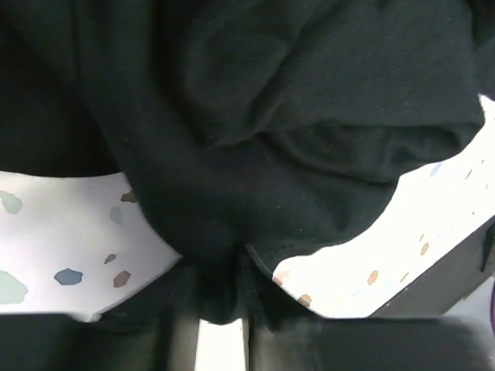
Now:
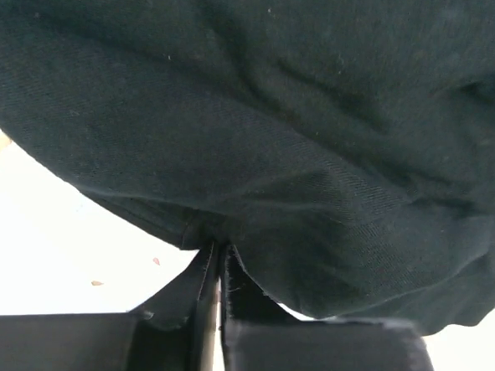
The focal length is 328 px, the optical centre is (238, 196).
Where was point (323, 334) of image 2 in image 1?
on the gripper
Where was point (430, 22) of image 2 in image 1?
out of view
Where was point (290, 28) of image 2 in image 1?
out of view
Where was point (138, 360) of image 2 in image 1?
on the gripper
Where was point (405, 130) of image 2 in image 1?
out of view
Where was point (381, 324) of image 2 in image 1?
on the gripper
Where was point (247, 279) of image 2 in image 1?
on the gripper
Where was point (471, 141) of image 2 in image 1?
out of view
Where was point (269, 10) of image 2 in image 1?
out of view
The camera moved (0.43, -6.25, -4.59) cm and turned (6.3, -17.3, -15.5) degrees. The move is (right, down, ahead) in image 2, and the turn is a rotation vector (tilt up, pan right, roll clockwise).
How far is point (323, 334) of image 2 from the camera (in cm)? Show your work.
In image 1: it moves with the camera, so can't triangulate
Estimated depth ≈ 3.3 cm
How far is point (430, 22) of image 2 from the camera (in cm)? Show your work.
In image 1: out of view, so can't triangulate
Estimated depth ≈ 9.1 cm
